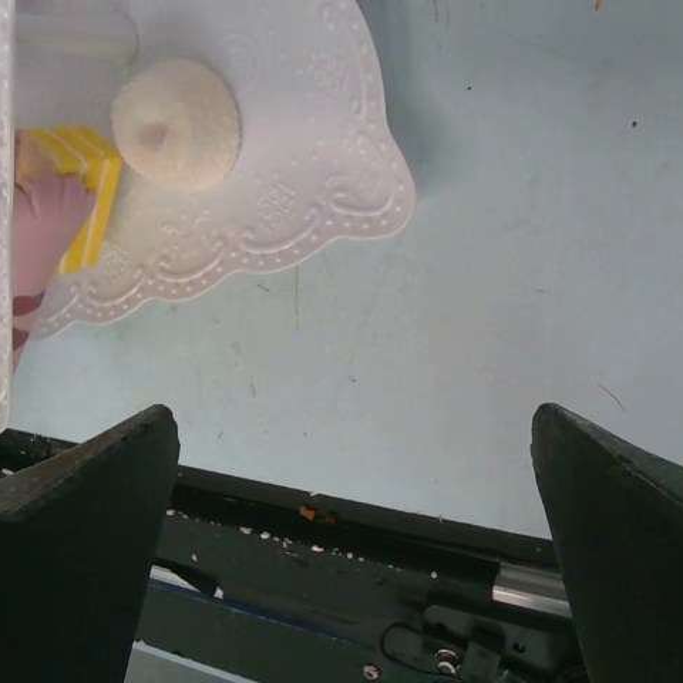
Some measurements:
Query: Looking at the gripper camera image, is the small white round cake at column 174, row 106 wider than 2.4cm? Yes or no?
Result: Yes.
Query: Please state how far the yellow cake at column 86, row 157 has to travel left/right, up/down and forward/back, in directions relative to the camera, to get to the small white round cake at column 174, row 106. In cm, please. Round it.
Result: Right by 4cm / up by 2cm / back by 2cm.
